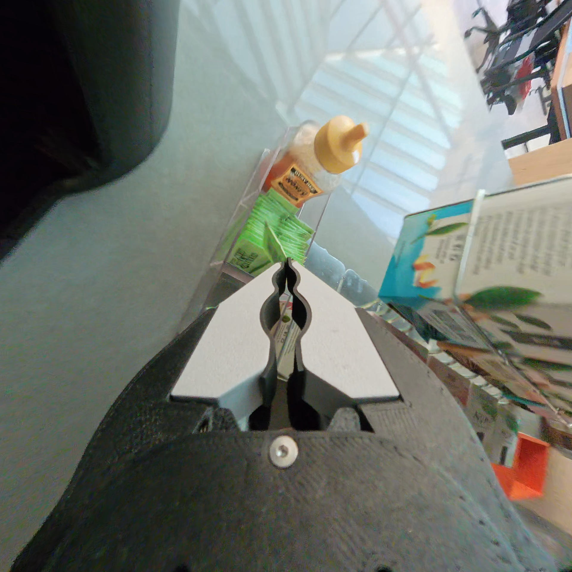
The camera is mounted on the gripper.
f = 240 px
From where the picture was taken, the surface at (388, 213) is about 15.7 inches away.
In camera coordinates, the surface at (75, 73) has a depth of 4.5 inches.
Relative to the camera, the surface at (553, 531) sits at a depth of 42.7 inches.
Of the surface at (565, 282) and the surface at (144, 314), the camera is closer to the surface at (565, 282).
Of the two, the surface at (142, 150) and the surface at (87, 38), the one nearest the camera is the surface at (87, 38).
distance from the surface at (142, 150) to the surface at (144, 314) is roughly 5.4 inches
